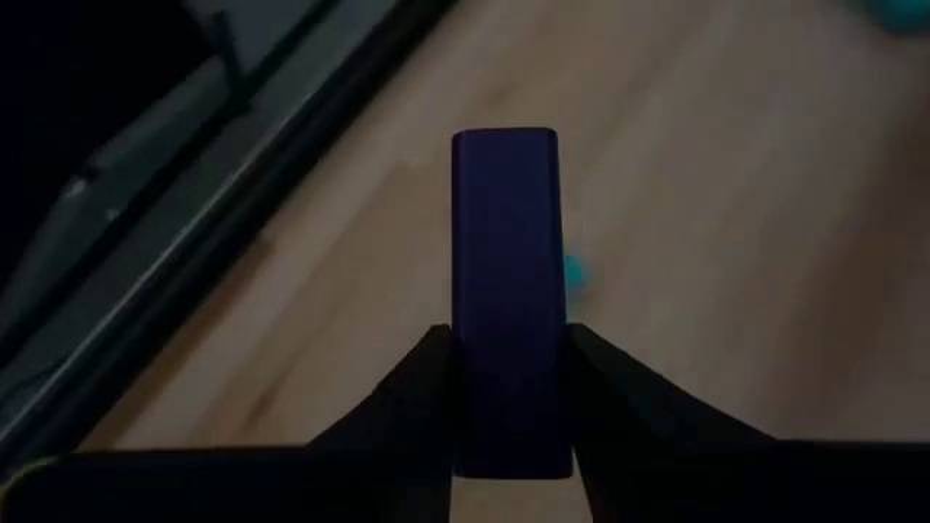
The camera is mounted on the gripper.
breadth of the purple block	23mm.
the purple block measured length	72mm.
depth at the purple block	97mm.
